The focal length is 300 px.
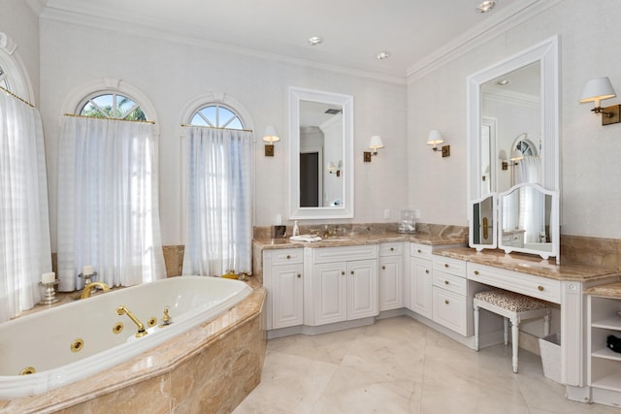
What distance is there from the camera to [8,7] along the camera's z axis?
210 cm

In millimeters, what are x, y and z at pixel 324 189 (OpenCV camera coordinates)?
(167, -207, 3559)

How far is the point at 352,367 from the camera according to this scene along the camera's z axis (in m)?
2.36

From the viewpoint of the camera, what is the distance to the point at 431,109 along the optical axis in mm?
3645

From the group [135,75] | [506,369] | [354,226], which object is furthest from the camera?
[354,226]

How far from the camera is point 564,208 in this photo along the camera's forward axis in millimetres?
2377

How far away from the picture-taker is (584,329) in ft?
6.20

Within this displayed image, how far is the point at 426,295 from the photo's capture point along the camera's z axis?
309cm

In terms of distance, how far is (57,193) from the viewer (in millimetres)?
2510

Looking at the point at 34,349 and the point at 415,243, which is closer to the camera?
the point at 34,349

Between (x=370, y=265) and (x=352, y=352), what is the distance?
87 centimetres

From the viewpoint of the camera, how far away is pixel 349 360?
8.11ft

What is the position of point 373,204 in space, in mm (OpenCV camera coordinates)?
(795, -37, 3809)

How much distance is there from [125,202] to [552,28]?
3881mm

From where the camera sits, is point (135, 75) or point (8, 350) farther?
point (135, 75)

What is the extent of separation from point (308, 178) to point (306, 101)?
0.90 metres

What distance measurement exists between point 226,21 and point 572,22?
2.87 meters

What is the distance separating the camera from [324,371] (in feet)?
7.55

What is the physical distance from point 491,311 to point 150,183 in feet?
10.5

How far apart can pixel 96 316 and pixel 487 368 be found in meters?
2.93

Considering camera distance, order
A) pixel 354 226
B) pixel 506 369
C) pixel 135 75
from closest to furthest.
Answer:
pixel 506 369 → pixel 135 75 → pixel 354 226

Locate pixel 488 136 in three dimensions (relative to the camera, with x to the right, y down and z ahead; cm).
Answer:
(179, -71, 302)

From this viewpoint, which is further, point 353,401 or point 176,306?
point 176,306
